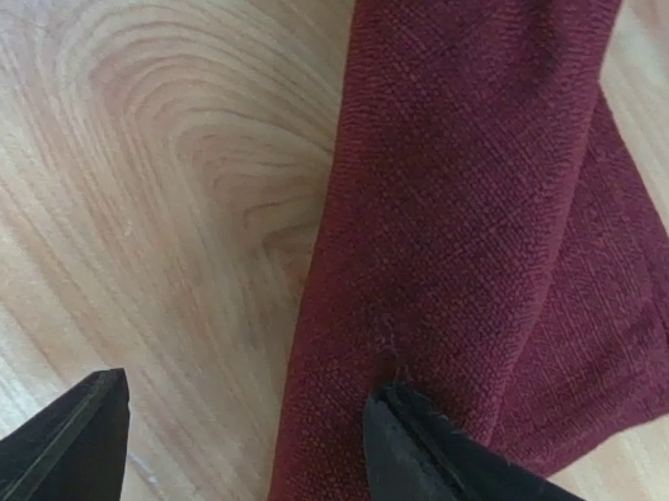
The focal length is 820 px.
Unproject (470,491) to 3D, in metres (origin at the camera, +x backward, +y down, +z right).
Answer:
(-0.091, 0.027, 0.015)

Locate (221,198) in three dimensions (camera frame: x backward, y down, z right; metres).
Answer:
(-0.165, -0.010, -0.023)

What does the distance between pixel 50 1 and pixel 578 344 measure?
0.134 meters

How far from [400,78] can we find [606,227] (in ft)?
0.211

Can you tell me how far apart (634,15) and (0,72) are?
0.125 meters

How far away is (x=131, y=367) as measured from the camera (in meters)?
0.171

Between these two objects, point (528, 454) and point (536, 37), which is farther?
point (528, 454)

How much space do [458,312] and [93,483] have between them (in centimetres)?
7.3

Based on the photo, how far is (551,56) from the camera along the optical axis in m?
0.148

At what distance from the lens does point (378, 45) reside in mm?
149

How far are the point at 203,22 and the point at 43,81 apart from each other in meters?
0.032

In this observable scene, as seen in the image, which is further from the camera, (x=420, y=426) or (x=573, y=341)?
(x=573, y=341)

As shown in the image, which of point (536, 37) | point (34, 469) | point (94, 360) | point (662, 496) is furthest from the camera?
point (662, 496)

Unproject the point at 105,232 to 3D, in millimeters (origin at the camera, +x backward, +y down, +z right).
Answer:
(-162, -4, -46)

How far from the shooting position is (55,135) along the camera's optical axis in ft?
0.507

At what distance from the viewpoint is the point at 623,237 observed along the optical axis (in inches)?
7.33

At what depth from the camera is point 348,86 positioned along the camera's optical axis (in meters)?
0.153

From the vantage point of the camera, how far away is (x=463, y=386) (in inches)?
6.14

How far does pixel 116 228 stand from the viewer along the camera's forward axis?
16.2cm

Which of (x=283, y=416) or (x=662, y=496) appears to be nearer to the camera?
(x=283, y=416)

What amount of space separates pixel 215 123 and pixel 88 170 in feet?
0.087

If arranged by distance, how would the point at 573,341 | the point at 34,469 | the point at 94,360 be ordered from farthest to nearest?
the point at 573,341 → the point at 94,360 → the point at 34,469

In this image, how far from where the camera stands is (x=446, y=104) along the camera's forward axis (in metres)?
0.149
